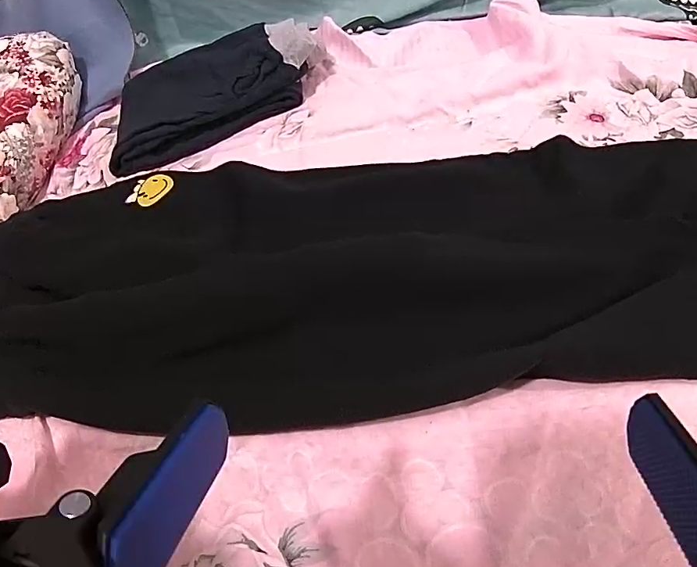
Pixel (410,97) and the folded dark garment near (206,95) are 8.8 inches apart.
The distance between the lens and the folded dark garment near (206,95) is 19.0 inches.
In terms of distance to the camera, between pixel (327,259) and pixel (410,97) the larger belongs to pixel (410,97).
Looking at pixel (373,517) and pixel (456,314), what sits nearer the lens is pixel (373,517).
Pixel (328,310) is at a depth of 11.1 inches.
